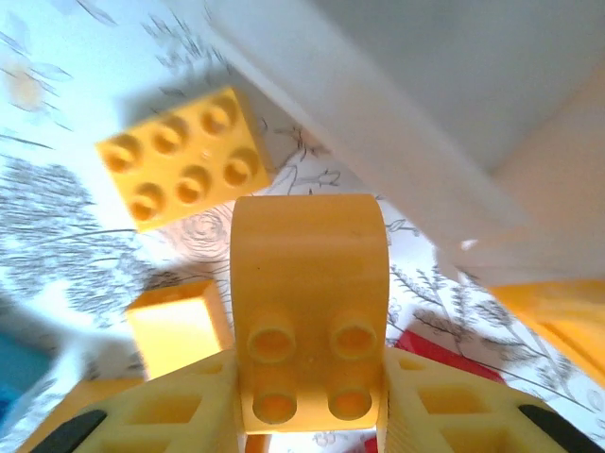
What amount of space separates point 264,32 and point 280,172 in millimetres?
46

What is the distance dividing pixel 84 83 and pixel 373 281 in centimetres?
12.0

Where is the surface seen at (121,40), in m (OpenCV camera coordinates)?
(-0.061, -0.062, 0.122)

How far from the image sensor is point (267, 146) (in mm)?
130

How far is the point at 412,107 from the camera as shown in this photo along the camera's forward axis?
125 millimetres

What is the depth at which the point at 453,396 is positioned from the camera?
0.235 ft

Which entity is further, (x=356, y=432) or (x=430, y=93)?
(x=356, y=432)

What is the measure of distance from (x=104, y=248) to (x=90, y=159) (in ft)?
0.115

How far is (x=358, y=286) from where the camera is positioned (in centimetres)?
7.6

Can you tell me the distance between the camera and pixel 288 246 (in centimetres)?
7.7

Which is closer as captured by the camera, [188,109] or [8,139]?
[188,109]

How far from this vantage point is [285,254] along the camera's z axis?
7.6 cm

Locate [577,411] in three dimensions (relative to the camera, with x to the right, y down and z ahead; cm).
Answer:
(11.8, 8.1, 15.9)

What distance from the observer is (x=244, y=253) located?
7.6 centimetres

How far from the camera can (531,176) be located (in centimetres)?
11.9

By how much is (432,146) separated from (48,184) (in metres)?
0.142

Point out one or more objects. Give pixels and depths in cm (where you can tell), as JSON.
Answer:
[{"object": "flat six-stud yellow brick", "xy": [184, 156], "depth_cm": 11.3}, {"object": "yellow bin", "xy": [558, 321]}]

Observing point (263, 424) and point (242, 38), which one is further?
point (242, 38)
